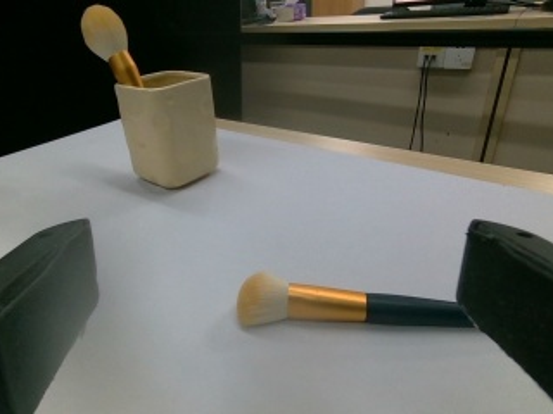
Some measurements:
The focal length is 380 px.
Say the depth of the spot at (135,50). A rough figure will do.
From the lens, the spot at (135,50) is about 100 cm away.
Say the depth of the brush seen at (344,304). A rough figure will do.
From the lens, the brush seen at (344,304) is about 22 cm away.
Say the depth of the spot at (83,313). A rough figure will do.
From the lens, the spot at (83,313) is about 8 cm away.
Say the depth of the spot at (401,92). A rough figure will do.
From the lens, the spot at (401,92) is about 143 cm away.
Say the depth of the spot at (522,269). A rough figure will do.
From the lens, the spot at (522,269) is about 7 cm away.
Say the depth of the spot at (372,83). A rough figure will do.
From the lens, the spot at (372,83) is about 148 cm away.
